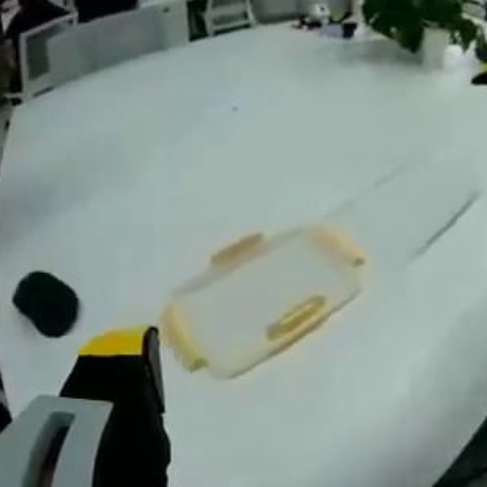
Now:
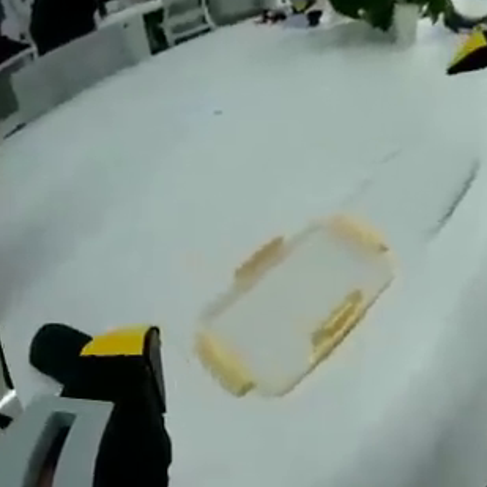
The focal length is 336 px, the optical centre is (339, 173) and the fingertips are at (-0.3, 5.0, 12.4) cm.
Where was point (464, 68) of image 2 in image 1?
out of view
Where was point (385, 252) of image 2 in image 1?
[360, 266]
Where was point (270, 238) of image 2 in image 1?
[250, 233]
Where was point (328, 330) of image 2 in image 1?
[285, 326]
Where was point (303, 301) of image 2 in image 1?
[270, 296]
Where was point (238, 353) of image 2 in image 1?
[198, 331]
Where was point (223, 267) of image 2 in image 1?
[204, 250]
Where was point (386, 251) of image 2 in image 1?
[362, 264]
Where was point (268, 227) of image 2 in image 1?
[256, 222]
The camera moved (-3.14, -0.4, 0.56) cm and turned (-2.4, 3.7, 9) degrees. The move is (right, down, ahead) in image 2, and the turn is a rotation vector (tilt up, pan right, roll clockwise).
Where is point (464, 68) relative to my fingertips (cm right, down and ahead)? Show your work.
Same point in image 1: out of view, so can't triangulate
Estimated depth ~ 27.6 cm
Right of the camera ~ 11.1 cm
Down from the camera ~ -9.4 cm
Offset = (right, down, depth) - fingertips = (11.1, -9.4, 27.6) - (-0.3, 5.0, 12.4) = (11.4, -14.4, 15.2) cm
Between the fingers? no
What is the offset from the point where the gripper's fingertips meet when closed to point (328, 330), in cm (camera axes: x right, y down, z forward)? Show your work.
Same point in image 1: (285, 326)
Lens distortion: significant, but it mostly cancels in the depth
Corrected for the turn = (285, 326) rotated by (2.4, -3.7, -9) degrees = (287, 319)
Shift in x = 287 - 328 = -41 px
Pixels from centre = 287 - 339 = -52 px
Depth = (focal length * move right - pixels from centre * move ahead) / shift = (336 * (-3.14) - (-52) * 0.56) / (-41) = (-1055.04 - (-29.12)) / (-41) = -1025.92 / (-41) = 25.0 cm
Right of the camera ~ -0.9 cm
Down from the camera ~ 12.7 cm
Offset = (right, down, depth) - fingertips = (-0.9, 12.7, 25.0) - (-0.3, 5.0, 12.4) = (-0.6, 7.7, 12.6) cm
Between the fingers? no
